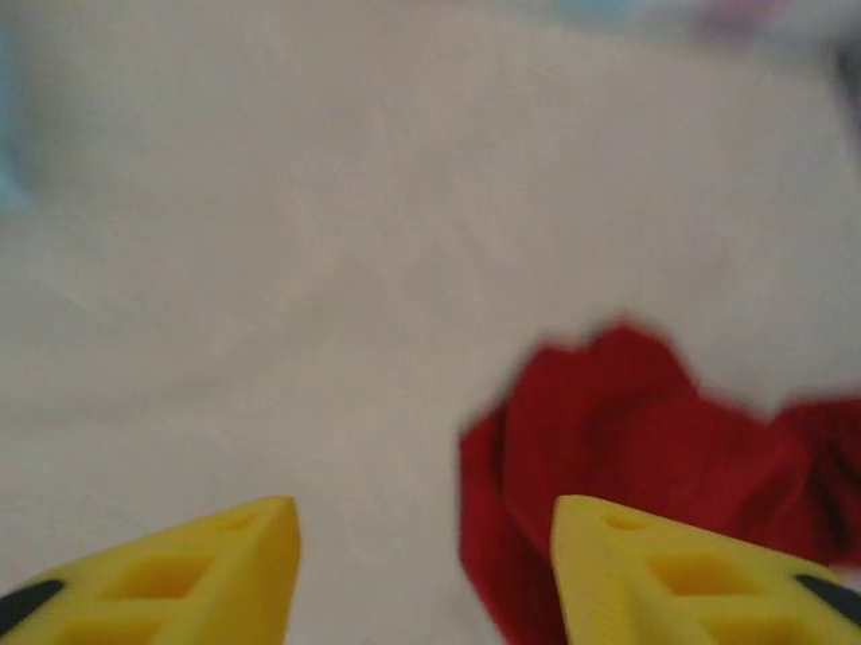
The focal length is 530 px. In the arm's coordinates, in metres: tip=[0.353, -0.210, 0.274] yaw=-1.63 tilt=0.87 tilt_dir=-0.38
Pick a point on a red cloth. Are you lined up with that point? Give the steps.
Red cloth: at (606, 419)
Spot straight below the gripper: (279, 523)
Error right in the image ≈ 0.203 m
Error up in the image ≈ 0.064 m
Image right, in the arm's axes = (cos(yaw), sin(yaw)) = (cos(-1.63), sin(-1.63)) = (-0.059, -0.998)
Image up, in the arm's axes = (-sin(yaw), cos(yaw)) = (0.998, -0.059)
Move = error right × image right + error up × image up = 0.203 × (-0.059, -0.998) + 0.064 × (0.998, -0.059) = (0.052, -0.206) m
New position = tip + move = (0.353, -0.210) + (0.052, -0.206) = (0.405, -0.416) m
Length of the move = √(0.052² + (-0.206)²) = 0.212 m
Lined up (within 0.02 m)? 0.212 ≥ 0.02, so no
